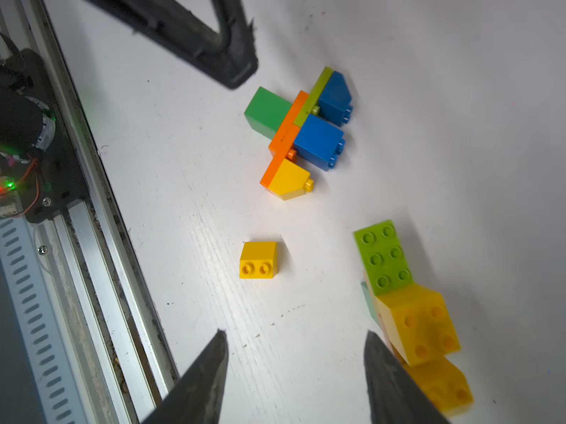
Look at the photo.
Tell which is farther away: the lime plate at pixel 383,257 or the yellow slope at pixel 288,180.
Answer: the yellow slope
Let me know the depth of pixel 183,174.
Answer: approx. 10.6 in
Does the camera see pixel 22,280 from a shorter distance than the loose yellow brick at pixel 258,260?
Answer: nope
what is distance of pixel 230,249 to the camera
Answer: approx. 10.0 in
